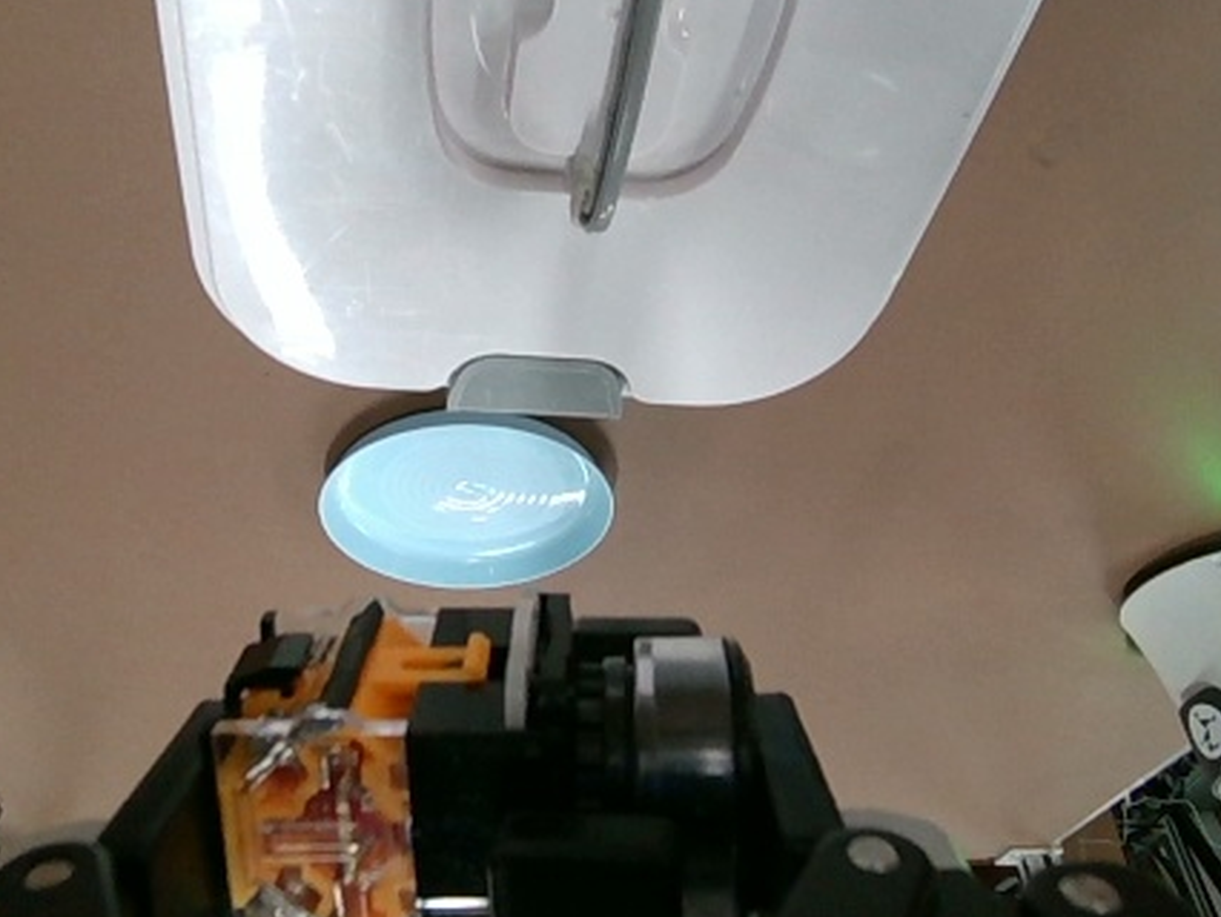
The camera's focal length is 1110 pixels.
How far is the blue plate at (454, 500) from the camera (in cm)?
68.8
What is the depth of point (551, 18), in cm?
29.8
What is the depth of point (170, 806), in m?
0.125
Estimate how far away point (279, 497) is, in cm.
70.7
